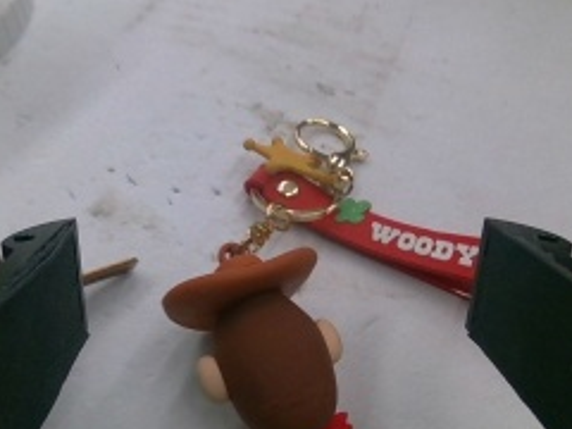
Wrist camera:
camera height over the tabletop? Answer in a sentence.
The lens's height over the tabletop is 132 millimeters.
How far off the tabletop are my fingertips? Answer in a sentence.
To bring its tips level with the tabletop, the hand must descend 38 millimeters.
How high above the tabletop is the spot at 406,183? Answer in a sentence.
Measured up from the tabletop, the spot at 406,183 is at 0 millimeters.
